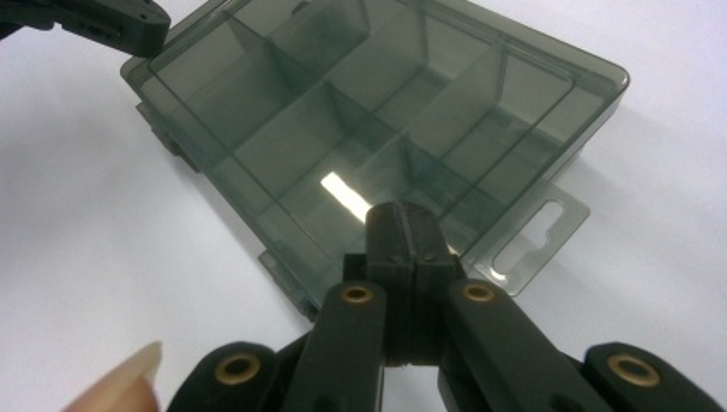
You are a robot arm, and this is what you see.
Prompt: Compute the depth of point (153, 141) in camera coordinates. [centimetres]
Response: 22.7 centimetres

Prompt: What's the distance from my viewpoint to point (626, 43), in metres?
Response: 0.190 metres

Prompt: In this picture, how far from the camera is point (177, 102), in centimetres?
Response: 17.8 centimetres

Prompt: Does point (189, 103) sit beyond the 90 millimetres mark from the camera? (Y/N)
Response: Y

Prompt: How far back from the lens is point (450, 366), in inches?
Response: 2.9 inches

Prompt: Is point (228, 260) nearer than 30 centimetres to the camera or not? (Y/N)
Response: Y

